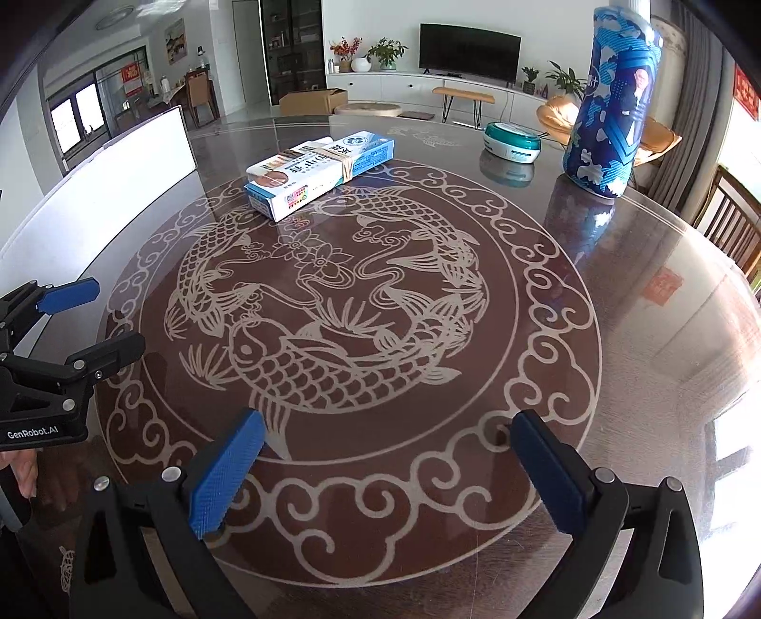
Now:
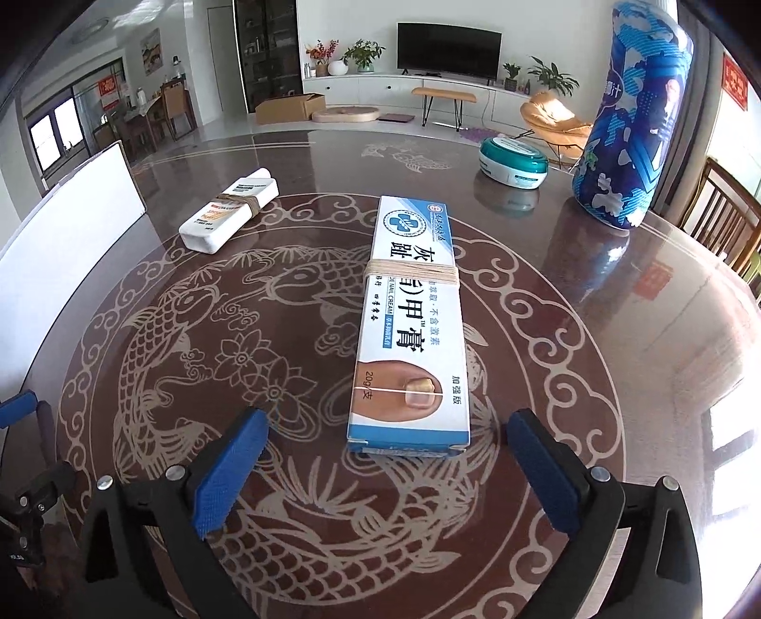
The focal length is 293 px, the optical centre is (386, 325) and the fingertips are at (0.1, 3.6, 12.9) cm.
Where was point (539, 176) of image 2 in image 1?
[532, 152]
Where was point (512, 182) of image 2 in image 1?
[510, 156]
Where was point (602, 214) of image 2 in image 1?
[586, 183]
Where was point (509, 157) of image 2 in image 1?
[507, 137]
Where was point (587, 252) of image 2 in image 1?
[575, 216]
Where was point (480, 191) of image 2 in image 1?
[484, 165]
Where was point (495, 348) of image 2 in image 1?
[485, 247]
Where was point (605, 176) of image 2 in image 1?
[586, 151]
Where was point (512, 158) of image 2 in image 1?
[509, 137]
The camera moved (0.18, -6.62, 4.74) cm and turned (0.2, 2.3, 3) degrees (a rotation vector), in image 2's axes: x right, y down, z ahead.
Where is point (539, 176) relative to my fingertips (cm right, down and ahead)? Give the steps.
Same point in image 1: (532, 152)
Lens distortion: too large to triangulate
Depth by eye ≈ 22.5 cm
Right of the camera ≈ 14.6 cm
Down from the camera ≈ -14.2 cm
From the fingertips = (right, down, depth) − fingertips = (14.6, -14.2, 22.5) − (0.1, 3.6, 12.9) = (14.5, -17.8, 9.6) cm
If I closed now, would that point be between the fingertips? no
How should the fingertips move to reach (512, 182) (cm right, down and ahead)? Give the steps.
Same point in image 1: (510, 156)
Lens distortion: too large to triangulate
Depth by eye ≈ 23.5 cm
Right of the camera ≈ 12.0 cm
Down from the camera ≈ -13.6 cm
From the fingertips = (right, down, depth) − fingertips = (12.0, -13.6, 23.5) − (0.1, 3.6, 12.9) = (11.9, -17.2, 10.6) cm
If I closed now, would that point be between the fingertips? no
